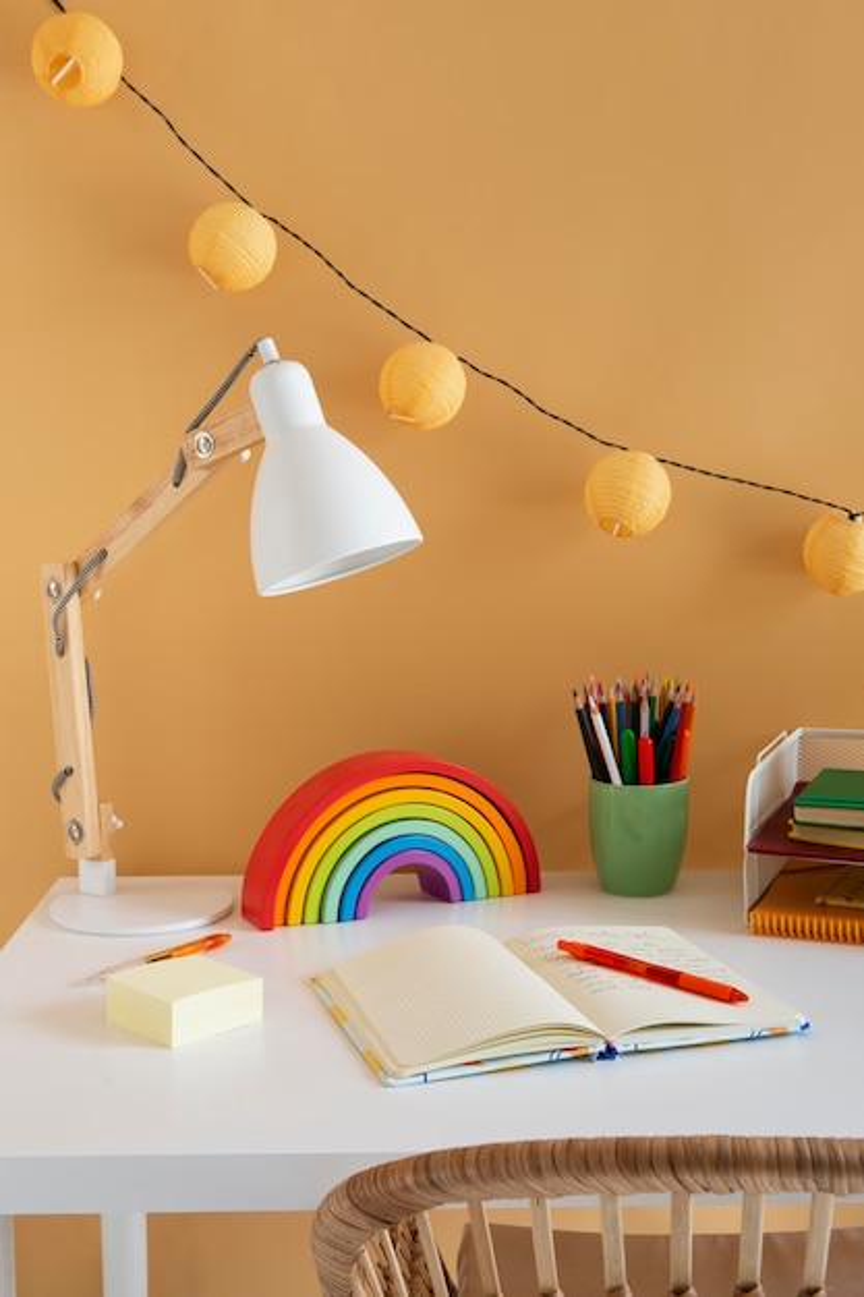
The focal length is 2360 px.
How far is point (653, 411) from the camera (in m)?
1.93
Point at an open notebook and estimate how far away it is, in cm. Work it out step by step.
Location: (527, 999)
Edge pixels: (328, 1003), (792, 1007)
Size in the image = sqrt((792 - 328)^2 + (1007 - 1003)^2) = 464 px
Physical size: about 30.3 cm
Depth = focal length * physical size / size in the image = 2360 * 30.3 / 464 = 154.1 cm
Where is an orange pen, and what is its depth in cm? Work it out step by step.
Location: (653, 972)
Edge pixels: (558, 943), (746, 999)
Size in the image = sqrt((746 - 558)^2 + (999 - 943)^2) = 196 px
Physical size: about 13.2 cm
Depth = focal length * physical size / size in the image = 2360 * 13.2 / 196 = 158.9 cm
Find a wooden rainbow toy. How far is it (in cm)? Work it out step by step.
Location: (386, 840)
Edge pixels: (249, 860), (523, 821)
Size in the image = sqrt((523 - 249)^2 + (860 - 821)^2) = 277 px
Physical size: about 21.1 cm
Depth = focal length * physical size / size in the image = 2360 * 21.1 / 277 = 179.8 cm
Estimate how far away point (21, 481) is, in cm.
193.8
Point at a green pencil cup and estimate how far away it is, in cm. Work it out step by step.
Location: (639, 836)
Edge pixels: (637, 896), (639, 784)
Size in the image = sqrt((639 - 637)^2 + (896 - 784)^2) = 112 px
Physical size: about 8.7 cm
Depth = focal length * physical size / size in the image = 2360 * 8.7 / 112 = 183.3 cm
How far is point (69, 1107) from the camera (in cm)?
143.8
